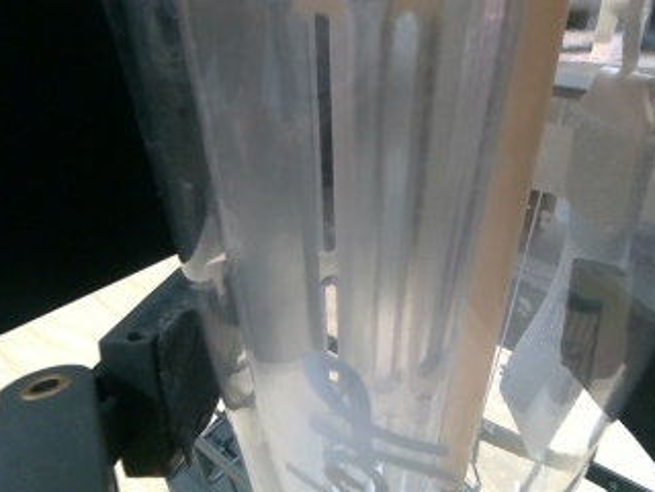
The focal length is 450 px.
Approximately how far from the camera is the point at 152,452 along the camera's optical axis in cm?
7.0

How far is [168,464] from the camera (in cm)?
7.1

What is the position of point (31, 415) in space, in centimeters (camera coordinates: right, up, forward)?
(-3.6, -2.1, 5.7)

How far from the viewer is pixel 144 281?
0.486 meters

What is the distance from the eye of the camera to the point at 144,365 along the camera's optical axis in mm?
67

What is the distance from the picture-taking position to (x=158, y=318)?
0.236 ft

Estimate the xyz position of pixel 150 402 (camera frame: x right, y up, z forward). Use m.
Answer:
(-0.026, -0.023, 0.068)

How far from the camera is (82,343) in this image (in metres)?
0.409

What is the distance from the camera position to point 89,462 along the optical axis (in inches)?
1.96

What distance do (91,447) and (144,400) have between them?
1.7 centimetres

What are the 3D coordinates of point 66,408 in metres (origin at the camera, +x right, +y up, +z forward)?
(-0.033, -0.021, 0.058)

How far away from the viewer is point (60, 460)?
0.050m

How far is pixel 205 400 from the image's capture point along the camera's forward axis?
81 mm
